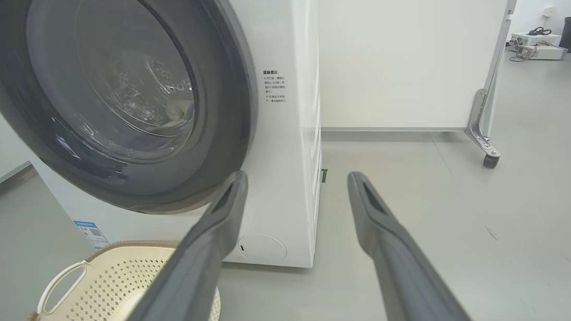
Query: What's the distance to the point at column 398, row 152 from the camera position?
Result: 102.9 centimeters
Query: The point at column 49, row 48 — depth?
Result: 41.6 centimeters
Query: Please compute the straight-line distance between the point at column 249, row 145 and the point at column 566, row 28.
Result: 364.6 centimeters
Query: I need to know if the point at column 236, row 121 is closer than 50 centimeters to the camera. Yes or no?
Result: yes
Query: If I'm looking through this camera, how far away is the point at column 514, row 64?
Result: 211.0 centimeters
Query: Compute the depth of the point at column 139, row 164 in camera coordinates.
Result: 46.1 centimeters
